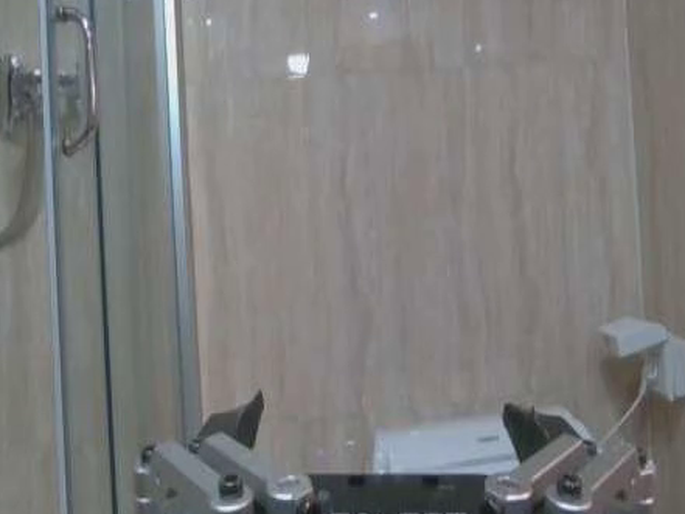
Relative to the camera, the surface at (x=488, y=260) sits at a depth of 113.0 centimeters.
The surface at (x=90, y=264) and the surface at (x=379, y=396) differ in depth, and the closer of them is the surface at (x=90, y=264).
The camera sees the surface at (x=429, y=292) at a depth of 112.0 centimeters.
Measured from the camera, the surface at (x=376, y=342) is 110.1 centimeters away.
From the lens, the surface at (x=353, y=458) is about 105.6 centimeters away.
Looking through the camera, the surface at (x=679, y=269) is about 105.9 centimeters away.
